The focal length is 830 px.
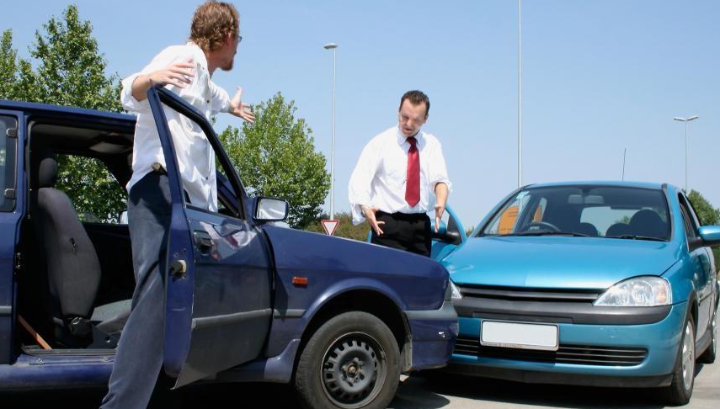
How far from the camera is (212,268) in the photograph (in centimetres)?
368

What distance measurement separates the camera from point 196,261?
11.6 feet

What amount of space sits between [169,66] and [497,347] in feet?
9.09

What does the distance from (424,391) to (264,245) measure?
211cm

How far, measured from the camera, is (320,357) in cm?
450

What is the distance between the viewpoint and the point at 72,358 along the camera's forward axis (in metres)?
4.03

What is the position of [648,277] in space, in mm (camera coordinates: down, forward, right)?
(451, 5133, 1789)

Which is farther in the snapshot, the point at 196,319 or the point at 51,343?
the point at 51,343

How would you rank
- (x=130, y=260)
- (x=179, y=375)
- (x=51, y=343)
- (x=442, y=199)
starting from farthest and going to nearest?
1. (x=442, y=199)
2. (x=130, y=260)
3. (x=51, y=343)
4. (x=179, y=375)

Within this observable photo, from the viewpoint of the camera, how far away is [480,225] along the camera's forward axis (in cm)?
664

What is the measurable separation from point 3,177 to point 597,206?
4.42 m

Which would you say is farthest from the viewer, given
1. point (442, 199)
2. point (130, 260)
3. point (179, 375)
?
point (442, 199)

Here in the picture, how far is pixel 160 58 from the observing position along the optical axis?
3.89 meters

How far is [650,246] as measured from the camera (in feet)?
18.7

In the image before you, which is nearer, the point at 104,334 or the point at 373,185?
the point at 104,334

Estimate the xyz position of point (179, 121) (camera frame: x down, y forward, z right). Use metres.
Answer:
(-0.39, 3.89, -0.85)

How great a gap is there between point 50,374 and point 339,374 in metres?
1.52

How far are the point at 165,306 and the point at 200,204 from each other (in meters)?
0.75

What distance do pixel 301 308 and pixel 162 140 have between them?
138cm

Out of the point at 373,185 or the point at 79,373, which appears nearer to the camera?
the point at 79,373

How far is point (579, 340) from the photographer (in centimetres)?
500

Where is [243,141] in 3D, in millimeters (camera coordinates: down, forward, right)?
(-2811, 36939, -5210)

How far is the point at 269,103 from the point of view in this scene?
125 feet
